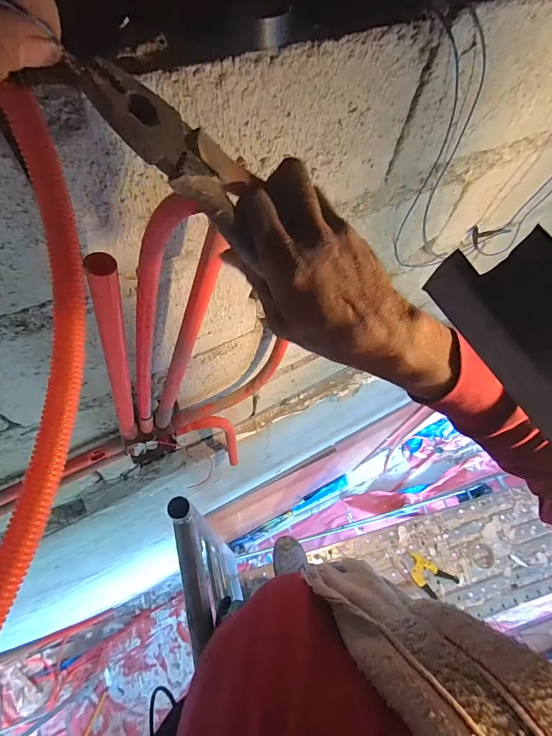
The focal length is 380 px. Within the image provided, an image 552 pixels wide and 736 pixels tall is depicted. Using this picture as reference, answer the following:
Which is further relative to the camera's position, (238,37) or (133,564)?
(133,564)

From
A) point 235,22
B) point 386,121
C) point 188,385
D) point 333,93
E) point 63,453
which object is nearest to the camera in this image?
point 63,453

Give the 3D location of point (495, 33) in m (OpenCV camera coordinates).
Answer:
(0.248, -0.378, 0.426)

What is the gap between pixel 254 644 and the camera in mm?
334

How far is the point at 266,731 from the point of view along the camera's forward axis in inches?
9.79

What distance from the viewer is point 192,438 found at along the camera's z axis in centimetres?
100.7

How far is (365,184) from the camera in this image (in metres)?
0.518

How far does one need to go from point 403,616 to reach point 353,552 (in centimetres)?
131.6

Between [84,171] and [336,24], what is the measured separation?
0.908 ft

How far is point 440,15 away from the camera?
15.22 inches

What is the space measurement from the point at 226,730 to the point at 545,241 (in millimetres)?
357

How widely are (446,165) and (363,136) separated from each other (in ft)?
0.686

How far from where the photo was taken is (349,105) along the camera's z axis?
403mm

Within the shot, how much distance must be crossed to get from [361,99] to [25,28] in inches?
13.50

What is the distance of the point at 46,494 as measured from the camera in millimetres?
234

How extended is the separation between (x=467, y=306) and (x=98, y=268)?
280 millimetres

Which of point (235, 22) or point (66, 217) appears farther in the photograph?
point (235, 22)

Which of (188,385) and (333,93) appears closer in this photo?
(333,93)

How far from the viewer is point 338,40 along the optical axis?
1.130 feet

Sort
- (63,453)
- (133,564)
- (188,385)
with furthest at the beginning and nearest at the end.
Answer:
1. (133,564)
2. (188,385)
3. (63,453)

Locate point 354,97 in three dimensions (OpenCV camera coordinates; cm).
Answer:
(8.4, -28.7, 40.0)

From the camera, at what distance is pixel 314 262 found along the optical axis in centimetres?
23.8

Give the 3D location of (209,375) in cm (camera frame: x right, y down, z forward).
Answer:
(-13.3, 1.6, 75.6)
